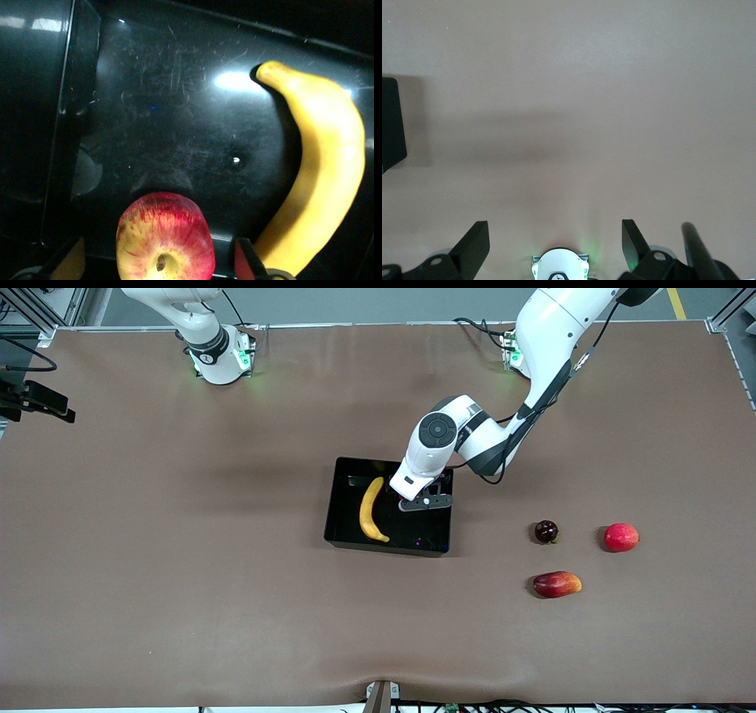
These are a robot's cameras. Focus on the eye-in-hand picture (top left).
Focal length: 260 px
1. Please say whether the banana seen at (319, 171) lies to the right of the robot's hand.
yep
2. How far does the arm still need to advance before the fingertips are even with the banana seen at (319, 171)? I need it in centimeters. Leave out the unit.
2.6
